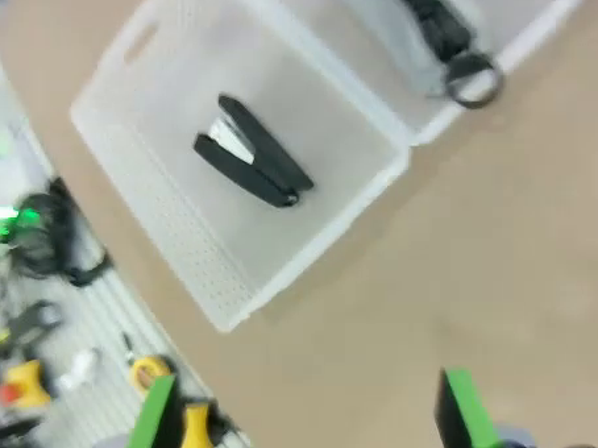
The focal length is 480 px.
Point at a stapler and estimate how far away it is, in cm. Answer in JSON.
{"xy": [240, 146], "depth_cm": 45.6}
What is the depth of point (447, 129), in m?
0.39
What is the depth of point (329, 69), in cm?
35.2
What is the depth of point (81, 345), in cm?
75.2
